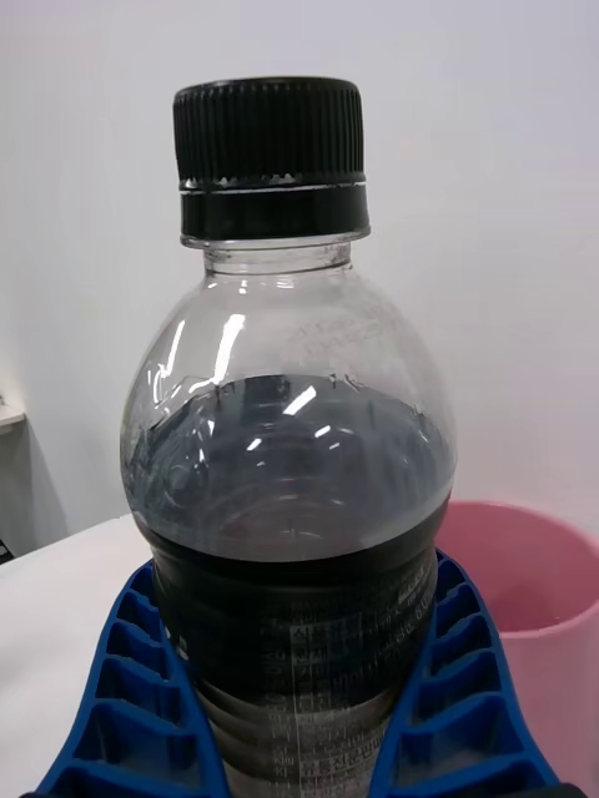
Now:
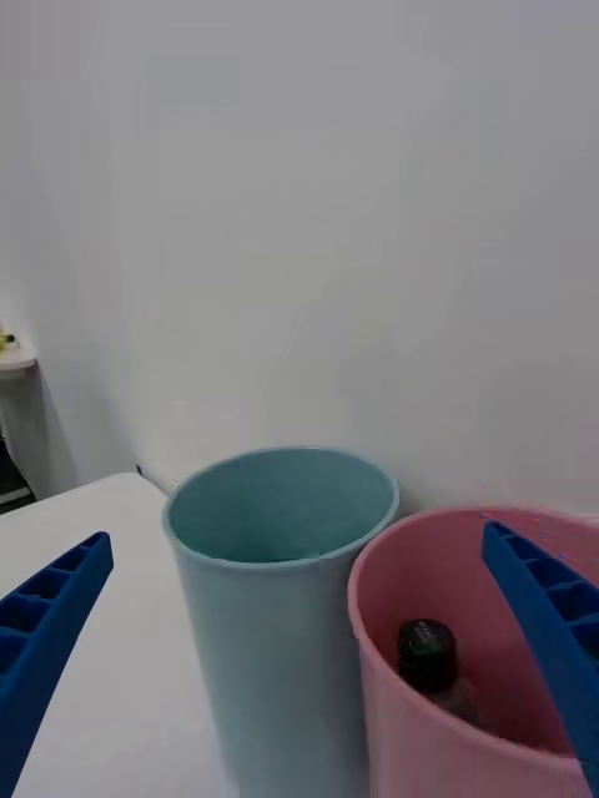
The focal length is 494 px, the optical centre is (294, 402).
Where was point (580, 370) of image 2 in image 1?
[502, 397]
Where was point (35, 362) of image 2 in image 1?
[24, 416]
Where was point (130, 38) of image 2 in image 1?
[142, 148]
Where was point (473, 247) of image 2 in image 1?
[424, 314]
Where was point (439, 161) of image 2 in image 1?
[396, 255]
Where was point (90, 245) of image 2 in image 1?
[93, 308]
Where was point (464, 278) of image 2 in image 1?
[419, 336]
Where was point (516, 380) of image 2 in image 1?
[460, 407]
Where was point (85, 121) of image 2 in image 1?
[93, 206]
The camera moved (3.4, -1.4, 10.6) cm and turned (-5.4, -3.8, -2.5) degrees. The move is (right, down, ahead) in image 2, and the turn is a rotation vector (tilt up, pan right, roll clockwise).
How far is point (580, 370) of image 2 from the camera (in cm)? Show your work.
Same point in image 1: (502, 397)
Lens distortion: small
Corrected for the turn = (502, 397) rotated by (5.4, 3.8, 2.5) degrees = (544, 360)
Parallax in x = 544 - 580 = -36 px
Pixels from centre = 544 - 294 = 250 px
Depth = (focal length * move right - pixels from centre * move ahead) / parallax = (494 * 3.4 - 250 * 10.6) / (-36) = (1679.6 - 2650) / (-36) = -970.4 / (-36) = 27.0 cm
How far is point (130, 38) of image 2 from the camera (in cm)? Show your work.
Same point in image 1: (142, 148)
Lens distortion: too large to triangulate
Depth by eye ~ 53.5 cm
